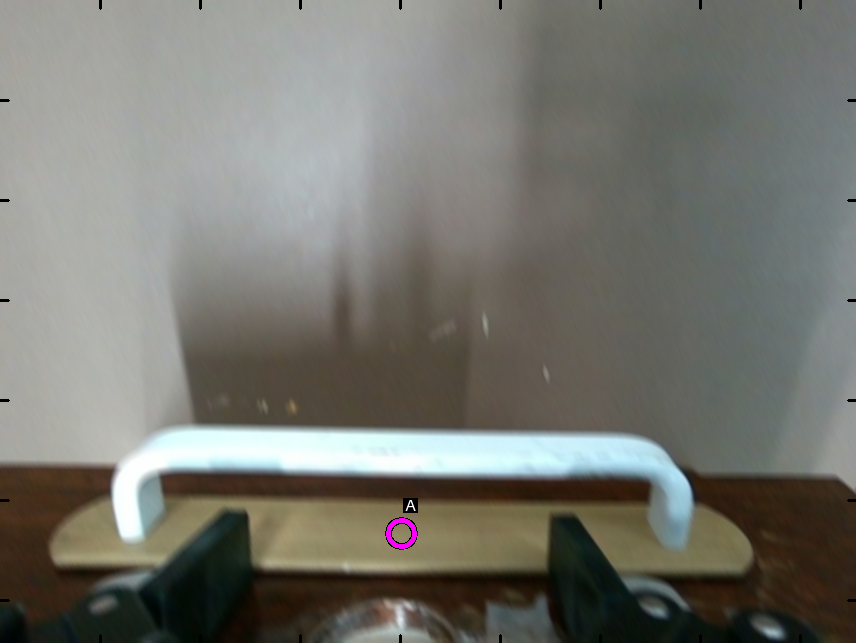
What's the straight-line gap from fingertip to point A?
1.5 cm
